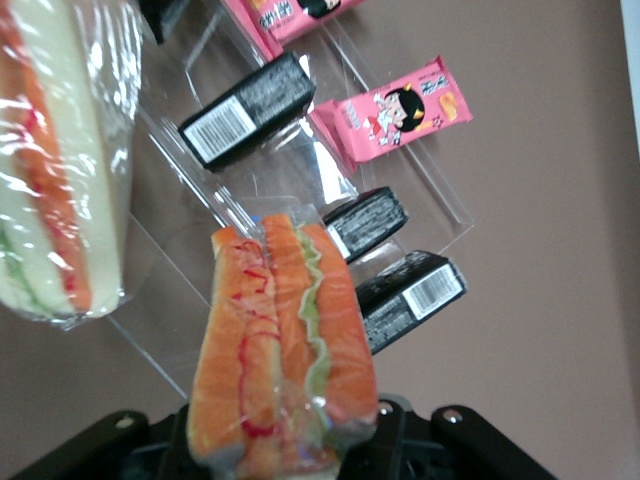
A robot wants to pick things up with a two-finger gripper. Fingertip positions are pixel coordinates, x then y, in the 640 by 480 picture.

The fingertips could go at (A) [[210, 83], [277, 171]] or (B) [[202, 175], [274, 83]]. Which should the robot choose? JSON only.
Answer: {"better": "A", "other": "finger_hits_object"}

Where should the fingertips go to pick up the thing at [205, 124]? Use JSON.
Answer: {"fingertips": [[219, 87], [274, 163]]}

